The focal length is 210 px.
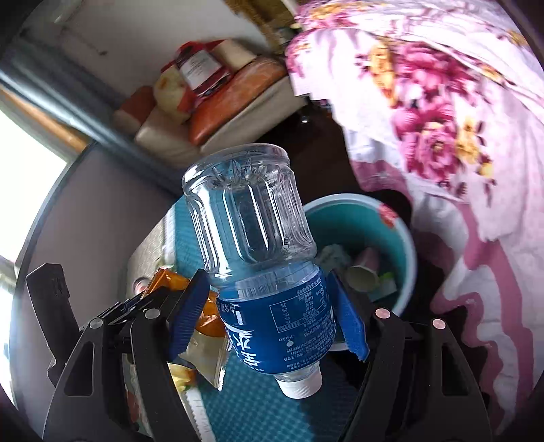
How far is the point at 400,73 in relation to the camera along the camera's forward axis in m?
0.18

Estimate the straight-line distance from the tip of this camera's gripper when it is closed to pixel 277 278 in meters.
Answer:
0.04

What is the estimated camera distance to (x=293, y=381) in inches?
3.75

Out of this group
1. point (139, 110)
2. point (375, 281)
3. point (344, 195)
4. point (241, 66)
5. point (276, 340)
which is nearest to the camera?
point (276, 340)

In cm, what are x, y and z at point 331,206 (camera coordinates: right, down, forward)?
(10.4, -2.1, 33.5)

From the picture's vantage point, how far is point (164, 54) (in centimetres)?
106.5

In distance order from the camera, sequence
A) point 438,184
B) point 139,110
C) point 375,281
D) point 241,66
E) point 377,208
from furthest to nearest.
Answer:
point 241,66 > point 139,110 > point 375,281 > point 377,208 > point 438,184

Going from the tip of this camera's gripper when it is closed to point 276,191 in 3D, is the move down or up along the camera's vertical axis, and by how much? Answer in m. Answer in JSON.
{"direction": "up", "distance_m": 0.051}

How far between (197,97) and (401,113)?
1326mm

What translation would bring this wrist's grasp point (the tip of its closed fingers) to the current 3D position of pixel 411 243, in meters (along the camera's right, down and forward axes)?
(0.183, -0.005, 0.094)

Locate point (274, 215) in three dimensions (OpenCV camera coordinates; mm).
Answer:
(3, -2, 102)

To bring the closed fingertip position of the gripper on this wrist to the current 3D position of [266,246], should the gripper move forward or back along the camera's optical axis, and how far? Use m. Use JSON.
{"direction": "back", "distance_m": 0.031}

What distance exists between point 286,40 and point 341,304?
1.77 m

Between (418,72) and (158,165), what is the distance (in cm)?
117.5

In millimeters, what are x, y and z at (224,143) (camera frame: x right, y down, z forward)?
(-242, -416, 1080)

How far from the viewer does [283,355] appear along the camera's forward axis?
3.40 inches

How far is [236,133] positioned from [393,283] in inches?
39.49

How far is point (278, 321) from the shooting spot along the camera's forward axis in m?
0.09

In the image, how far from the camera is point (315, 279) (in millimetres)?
97

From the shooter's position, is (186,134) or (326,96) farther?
(186,134)

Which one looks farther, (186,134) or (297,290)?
(186,134)

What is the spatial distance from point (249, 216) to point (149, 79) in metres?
1.75

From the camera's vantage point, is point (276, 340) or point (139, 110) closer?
point (276, 340)

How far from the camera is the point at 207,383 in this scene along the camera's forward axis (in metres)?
0.24

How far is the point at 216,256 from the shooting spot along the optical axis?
0.10 m

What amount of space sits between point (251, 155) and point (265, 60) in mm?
1268

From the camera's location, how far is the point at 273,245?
99 millimetres
